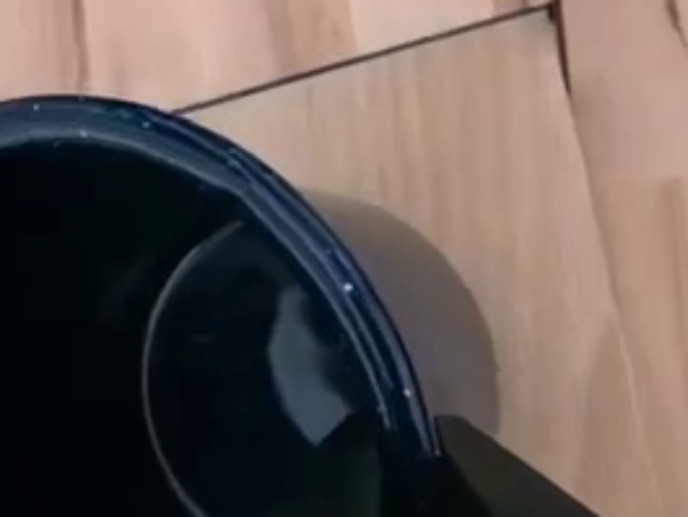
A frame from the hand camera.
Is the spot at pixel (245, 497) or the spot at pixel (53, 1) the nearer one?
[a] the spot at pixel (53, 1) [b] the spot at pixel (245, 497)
b
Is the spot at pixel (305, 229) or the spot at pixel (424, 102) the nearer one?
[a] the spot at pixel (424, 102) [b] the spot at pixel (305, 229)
b
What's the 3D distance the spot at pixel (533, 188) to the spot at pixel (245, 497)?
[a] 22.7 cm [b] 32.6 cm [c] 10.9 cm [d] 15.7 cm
c
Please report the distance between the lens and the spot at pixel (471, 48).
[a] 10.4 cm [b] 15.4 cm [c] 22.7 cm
c
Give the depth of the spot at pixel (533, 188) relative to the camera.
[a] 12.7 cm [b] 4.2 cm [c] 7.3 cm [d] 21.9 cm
d
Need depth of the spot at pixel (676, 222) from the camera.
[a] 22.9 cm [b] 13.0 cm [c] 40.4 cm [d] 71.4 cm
a
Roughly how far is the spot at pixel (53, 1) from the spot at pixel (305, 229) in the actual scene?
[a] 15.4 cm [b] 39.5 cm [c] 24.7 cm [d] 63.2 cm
c
